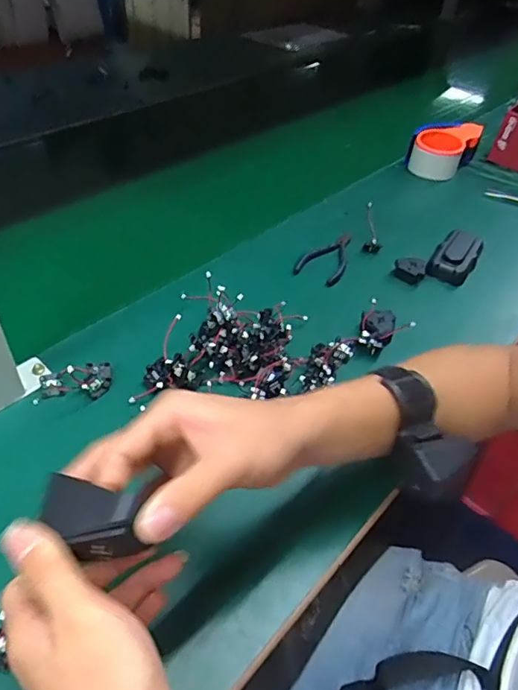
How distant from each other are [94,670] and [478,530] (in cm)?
75.8

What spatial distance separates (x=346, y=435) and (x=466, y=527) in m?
0.609

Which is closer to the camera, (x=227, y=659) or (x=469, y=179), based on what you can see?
(x=227, y=659)

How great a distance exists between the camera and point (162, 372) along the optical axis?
18.89 inches

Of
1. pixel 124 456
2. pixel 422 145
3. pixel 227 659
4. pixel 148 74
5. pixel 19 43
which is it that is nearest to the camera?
pixel 124 456

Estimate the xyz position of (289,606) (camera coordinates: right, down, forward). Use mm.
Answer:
(21, 183, 362)

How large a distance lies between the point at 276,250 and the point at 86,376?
0.322m

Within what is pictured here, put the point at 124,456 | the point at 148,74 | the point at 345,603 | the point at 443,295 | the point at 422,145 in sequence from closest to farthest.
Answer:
the point at 124,456
the point at 345,603
the point at 443,295
the point at 422,145
the point at 148,74

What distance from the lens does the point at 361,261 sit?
656mm

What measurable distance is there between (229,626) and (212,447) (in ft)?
0.492

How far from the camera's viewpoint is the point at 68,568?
243 mm

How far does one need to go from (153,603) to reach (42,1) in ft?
5.239

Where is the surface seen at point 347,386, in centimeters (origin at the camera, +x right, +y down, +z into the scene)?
(6.1, 2.8, 35.2)

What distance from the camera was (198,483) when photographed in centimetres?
26.8

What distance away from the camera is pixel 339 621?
45.0 centimetres

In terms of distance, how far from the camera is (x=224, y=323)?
20.34 inches

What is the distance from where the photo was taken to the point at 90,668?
0.214 meters

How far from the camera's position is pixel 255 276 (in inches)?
24.24

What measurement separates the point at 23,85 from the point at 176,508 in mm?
1053

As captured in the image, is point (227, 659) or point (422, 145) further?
point (422, 145)

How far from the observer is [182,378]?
1.595ft

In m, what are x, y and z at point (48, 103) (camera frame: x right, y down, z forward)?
(-0.430, -0.495, 1.023)

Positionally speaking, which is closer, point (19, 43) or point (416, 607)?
point (416, 607)
